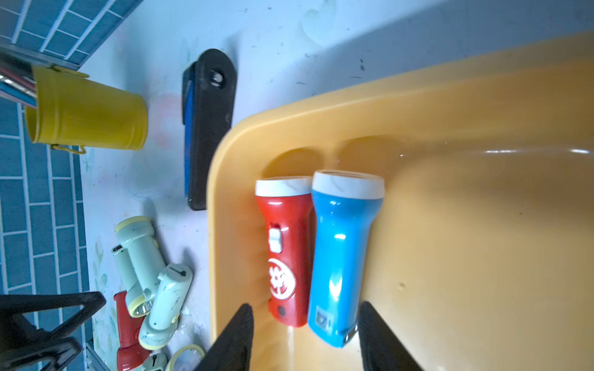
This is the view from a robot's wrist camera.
Guess how far the spot at pixel (525,179) is from the lens. In m, please. No need to be exact.

approx. 0.11 m

Give me the depth of the spot at pixel (281,27). In m, please. No need to be exact.

approx. 0.20 m

Where along the depth axis is the spot at pixel (253,277), counting from the camera? In m, please. No need to be exact.

approx. 0.18 m

How far off is the spot at pixel (295,273) from whoever took this picture? In m, please. No need to be exact.

approx. 0.16 m

Is the spot at pixel (146,124) in front of the spot at pixel (444,339), as seen from the camera? Reply YES or NO.

NO

Give me the depth of the spot at pixel (334,326). In m, please. No need to be exact.

approx. 0.15 m

Between the spot at pixel (525,179) and the spot at pixel (295,273), how far is it? In m, please. No need to be exact.

approx. 0.15 m

